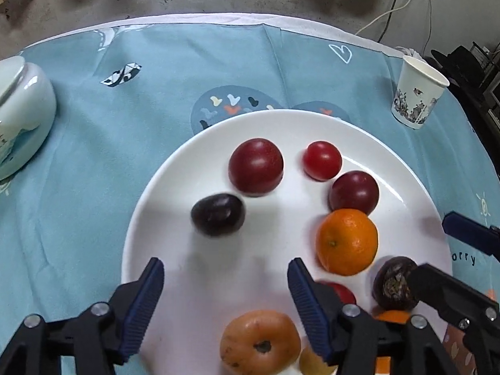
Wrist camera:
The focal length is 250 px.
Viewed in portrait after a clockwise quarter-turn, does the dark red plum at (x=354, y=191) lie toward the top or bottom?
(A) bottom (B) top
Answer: A
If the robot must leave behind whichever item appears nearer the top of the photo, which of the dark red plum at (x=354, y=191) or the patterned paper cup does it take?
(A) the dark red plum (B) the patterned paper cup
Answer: A
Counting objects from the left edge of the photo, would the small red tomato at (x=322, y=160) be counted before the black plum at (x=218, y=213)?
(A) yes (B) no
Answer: B
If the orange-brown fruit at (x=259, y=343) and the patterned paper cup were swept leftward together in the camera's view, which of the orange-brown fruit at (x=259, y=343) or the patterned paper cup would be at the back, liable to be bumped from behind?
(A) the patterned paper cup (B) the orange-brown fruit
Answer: A
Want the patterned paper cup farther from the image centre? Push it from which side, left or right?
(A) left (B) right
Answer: A
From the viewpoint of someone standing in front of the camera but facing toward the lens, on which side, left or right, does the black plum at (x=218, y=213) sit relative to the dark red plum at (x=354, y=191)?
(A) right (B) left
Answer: A
